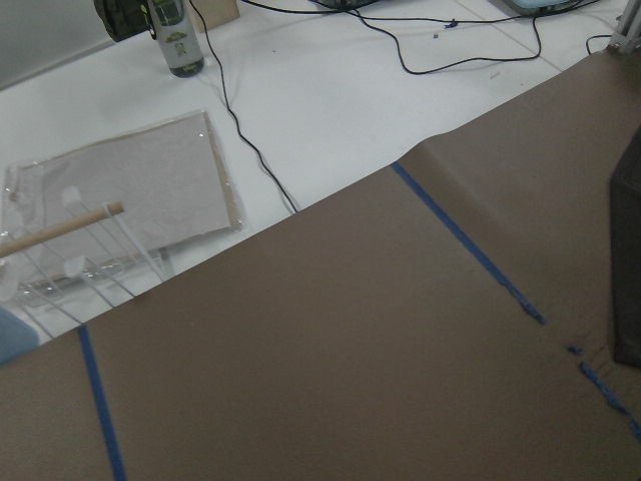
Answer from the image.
By my estimate, point (443, 425) is 41.4 cm from the camera.
Looking through the camera, point (171, 157) is about 76.9 cm away.
The distance between the lens and point (6, 378) is 48.1 cm.
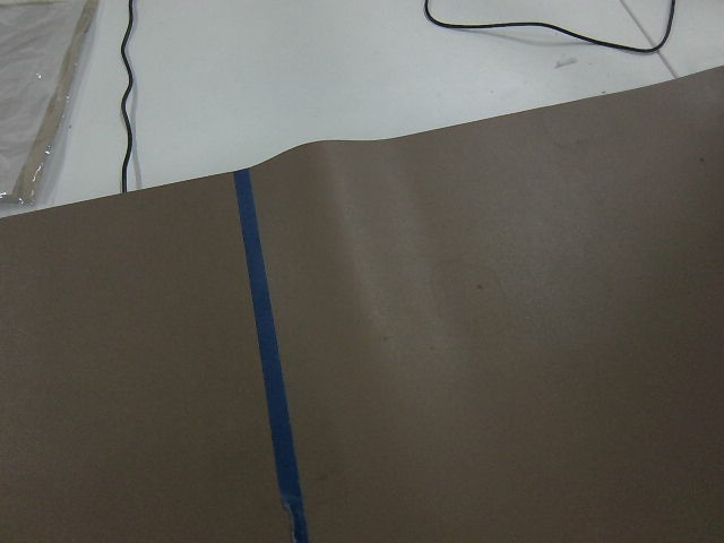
By my estimate, point (105, 337) is 28.8 cm from the camera.
Looking through the camera, point (106, 488) is about 25.3 cm away.
The distance between the lens and point (433, 194) is 32.4 cm.
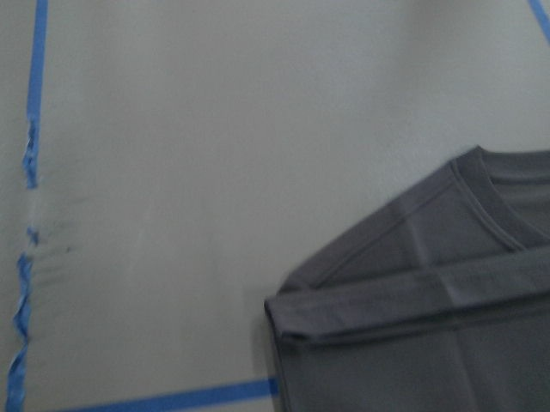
By my estimate, point (14, 274) is 24.4 cm from the camera.
Looking through the camera, point (508, 273) is about 24.7 cm away.
The distance between the lens and point (45, 372) is 22.5 cm.
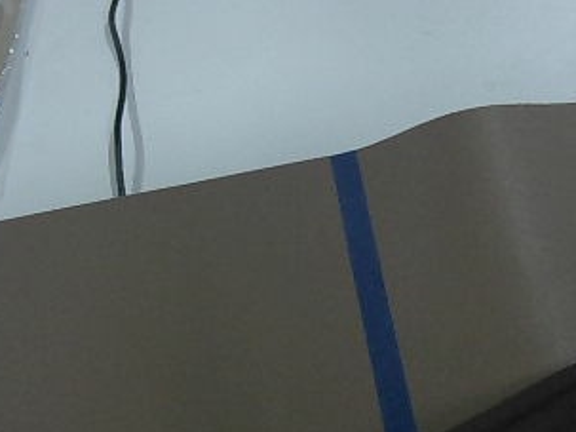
By my estimate, point (192, 305) is 31.3 cm from the camera.
Looking through the camera, point (166, 360) is about 30.4 cm away.
The distance between the lens and point (575, 236) is 30.4 cm.
